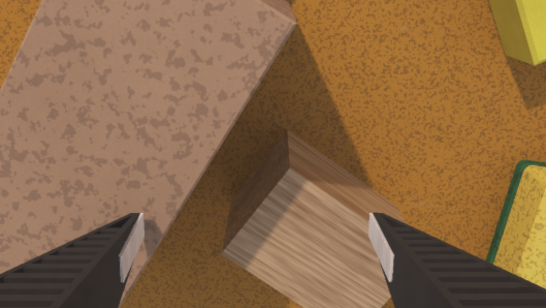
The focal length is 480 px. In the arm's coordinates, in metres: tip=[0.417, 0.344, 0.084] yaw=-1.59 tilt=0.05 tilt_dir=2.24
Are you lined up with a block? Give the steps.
Block: pixel (309, 229)
Where the gripper would land: (264, 125)
Error right in the image ≈ 0.019 m
Error up in the image ≈ -0.028 m
Image right, in the arm's axes = (cos(yaw), sin(yaw)) = (cos(-1.59), sin(-1.59)) = (-0.019, -1.000)
Image up, in the arm's axes = (-sin(yaw), cos(yaw)) = (1.000, -0.019)
Move = error right × image right + error up × image up = 0.019 × (-0.019, -1.000) + (-0.028) × (1.000, -0.019) = (-0.028, -0.018) m
Target = tip + move = (0.417, 0.344) + (-0.028, -0.018) = (0.389, 0.326) m
Distance to move = √((-0.028)² + (-0.018)²) = 0.033 m
Lined up (within 0.02 m)? 0.033 ≥ 0.02, so no
